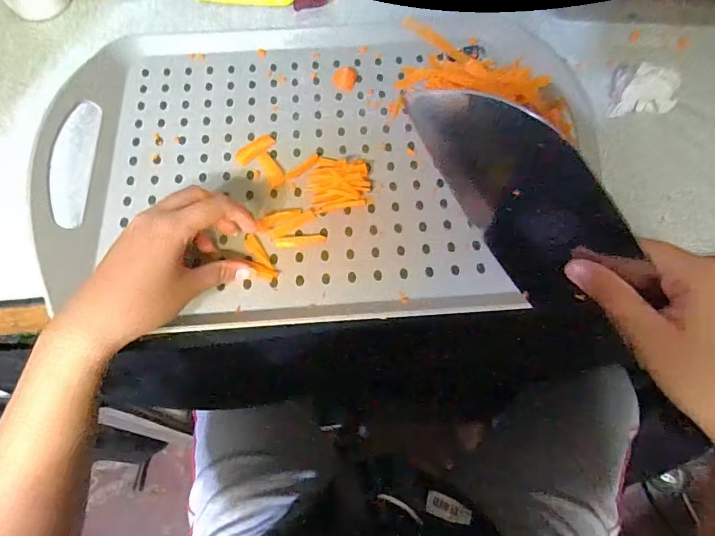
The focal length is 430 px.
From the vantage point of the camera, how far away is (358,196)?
37.2cm

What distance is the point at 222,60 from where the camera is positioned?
1.405 ft

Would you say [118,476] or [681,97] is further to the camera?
[118,476]

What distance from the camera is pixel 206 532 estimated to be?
457mm

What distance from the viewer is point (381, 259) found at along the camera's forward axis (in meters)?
0.355

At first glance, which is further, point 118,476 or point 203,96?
point 118,476

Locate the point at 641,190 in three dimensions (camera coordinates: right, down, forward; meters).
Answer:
(0.251, -0.068, 0.380)

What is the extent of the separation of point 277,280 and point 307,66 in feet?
0.737

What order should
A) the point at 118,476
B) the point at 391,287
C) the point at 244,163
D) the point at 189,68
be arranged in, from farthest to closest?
the point at 118,476 → the point at 189,68 → the point at 244,163 → the point at 391,287

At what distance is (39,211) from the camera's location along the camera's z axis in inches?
13.00

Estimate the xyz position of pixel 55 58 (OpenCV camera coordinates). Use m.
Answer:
(-0.306, -0.212, 0.436)

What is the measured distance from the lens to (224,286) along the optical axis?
34.6 cm

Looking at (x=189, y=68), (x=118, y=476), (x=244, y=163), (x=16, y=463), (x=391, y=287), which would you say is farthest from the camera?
(x=118, y=476)

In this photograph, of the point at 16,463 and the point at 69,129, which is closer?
the point at 16,463

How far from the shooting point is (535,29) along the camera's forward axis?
44.2 centimetres

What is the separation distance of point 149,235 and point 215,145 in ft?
0.481

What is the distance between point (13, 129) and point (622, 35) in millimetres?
602

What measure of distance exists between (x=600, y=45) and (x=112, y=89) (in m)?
0.480

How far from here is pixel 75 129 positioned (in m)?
0.400

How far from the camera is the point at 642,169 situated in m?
0.389

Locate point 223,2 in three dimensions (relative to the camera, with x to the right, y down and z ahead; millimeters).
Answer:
(-144, -285, 463)

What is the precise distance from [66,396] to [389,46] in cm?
40.4

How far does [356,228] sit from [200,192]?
0.416ft
